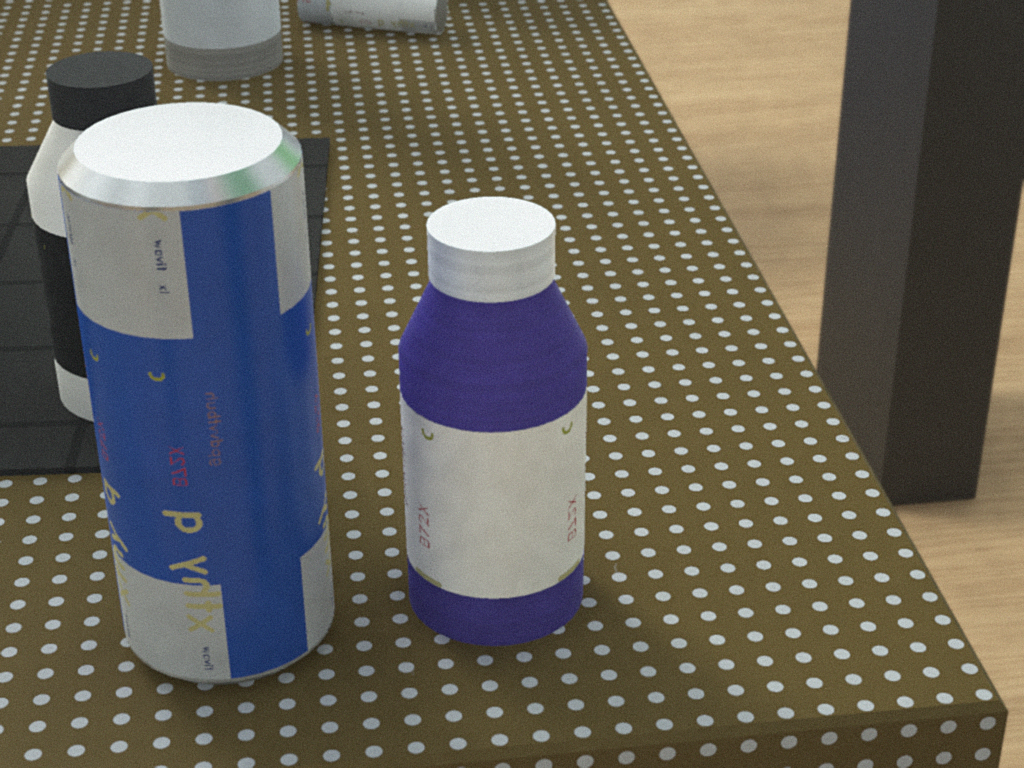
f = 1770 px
Report the depth value at the bottle @ (493,429). In meters, please. Answer in JSON.
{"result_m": 0.414}

Say how far the can @ (203,384) is from pixel (123,370). In meters, please. Answer in JSON.
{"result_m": 0.018}

What's the z-distance of pixel (468,581) from the camera (meters)? Answer in JSON.
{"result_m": 0.438}

Give me the depth of pixel (123,370). In meters, please. Answer in JSON.
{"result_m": 0.389}

What's the camera depth reading for the can @ (203,384) (meters)? Answer in JSON.
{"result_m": 0.387}

